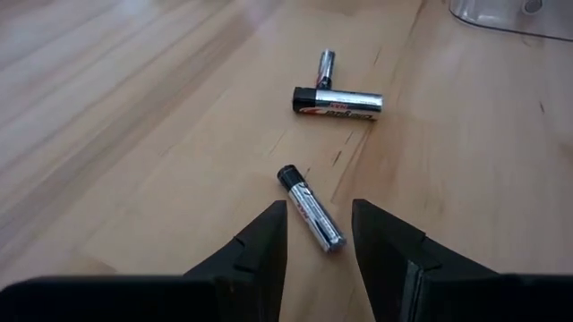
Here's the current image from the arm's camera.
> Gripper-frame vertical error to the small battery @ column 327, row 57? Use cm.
Up: 5.6 cm.
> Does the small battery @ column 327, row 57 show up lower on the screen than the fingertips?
No.
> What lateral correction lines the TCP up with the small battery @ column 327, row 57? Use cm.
Right: 1.5 cm.
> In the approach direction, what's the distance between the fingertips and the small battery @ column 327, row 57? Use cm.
10.8 cm.
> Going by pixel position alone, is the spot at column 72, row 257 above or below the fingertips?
Below.
